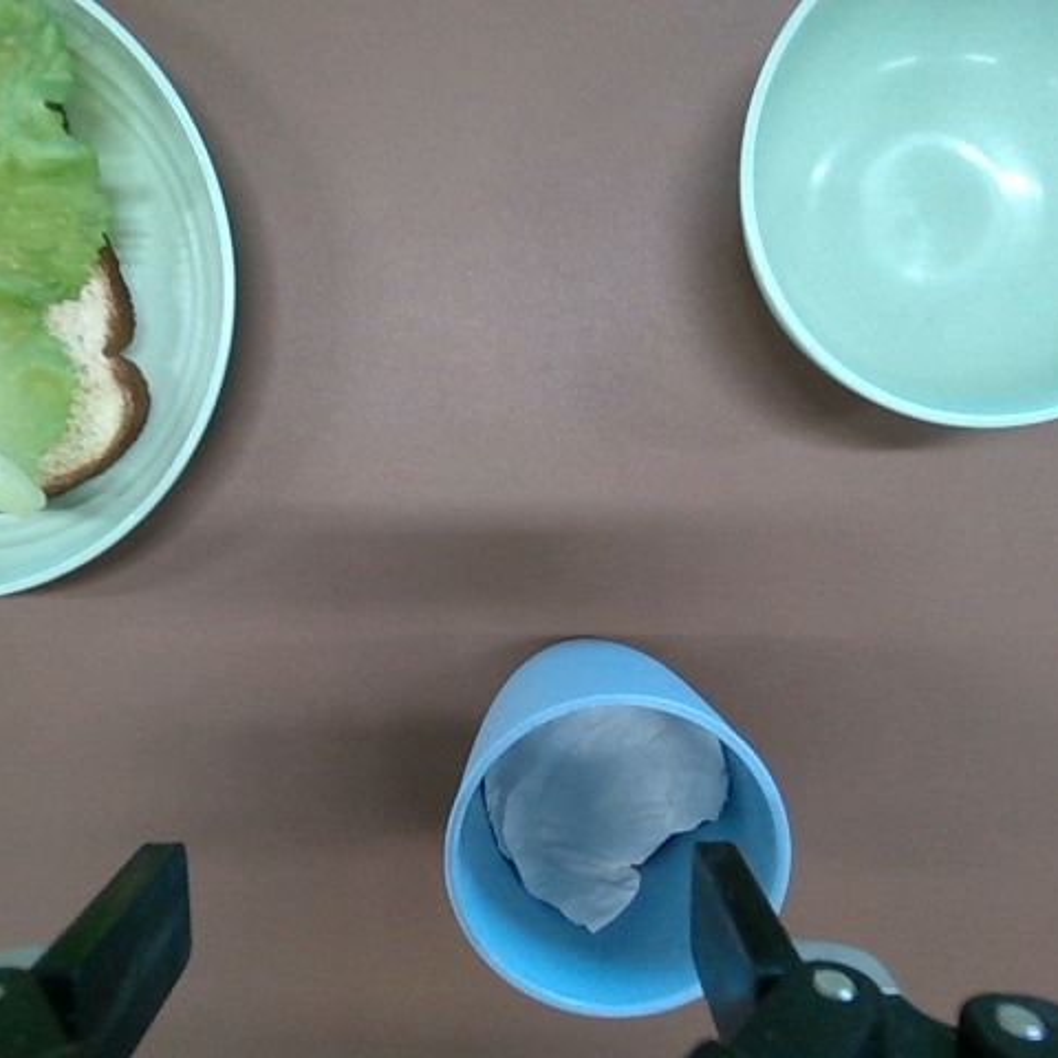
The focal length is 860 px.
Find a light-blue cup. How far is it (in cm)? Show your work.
Location: (624, 970)
Endpoints: (489, 964), (715, 714)
Size in the image = √((715 − 489)² + (964 − 714)²) = 337 px
Physical size ≈ 7.9 cm
Depth = focal length × physical size / size in the image = 860 × 7.9 / 337 = 20.2 cm
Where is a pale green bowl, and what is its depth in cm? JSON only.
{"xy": [966, 181], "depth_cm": 25.9}
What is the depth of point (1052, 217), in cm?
25.5
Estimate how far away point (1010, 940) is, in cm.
30.2
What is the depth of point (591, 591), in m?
0.29
